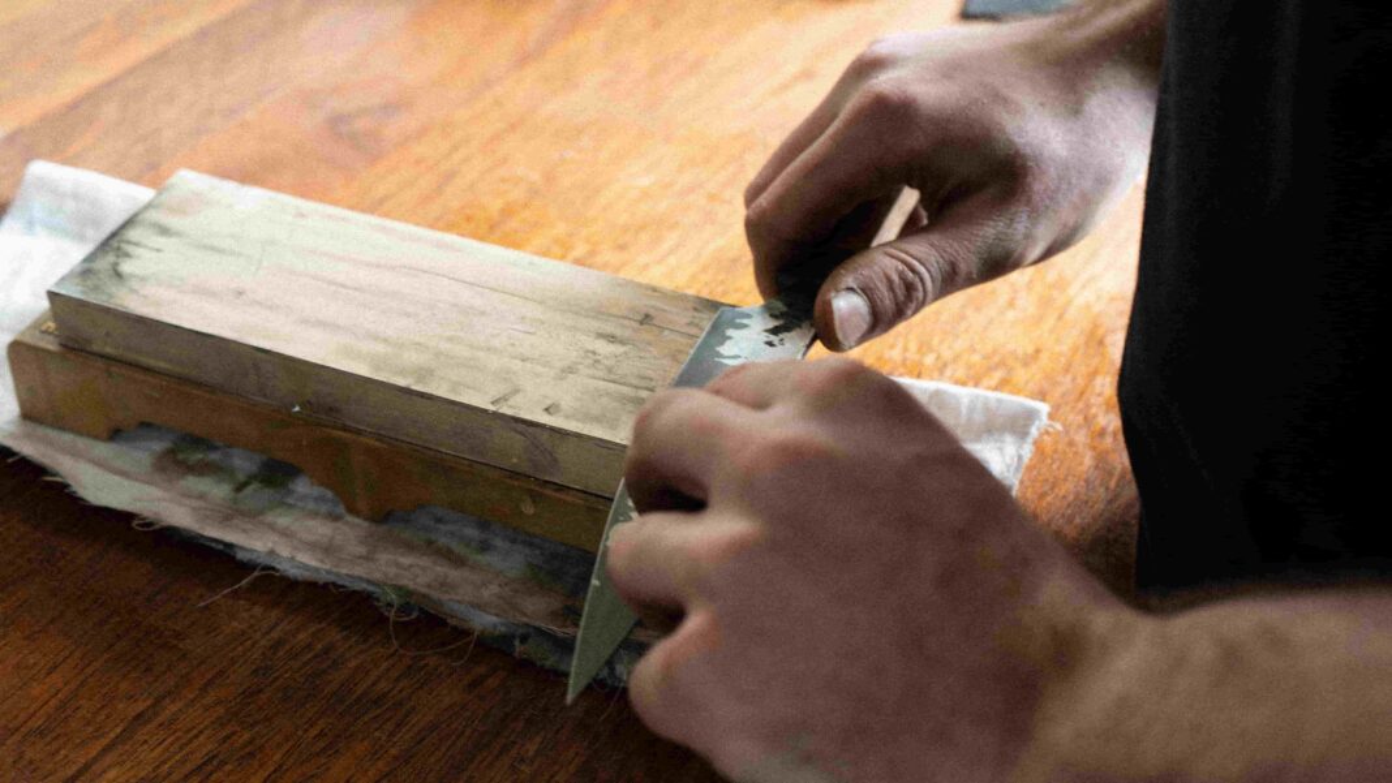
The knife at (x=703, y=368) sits 65 cm from the camera.
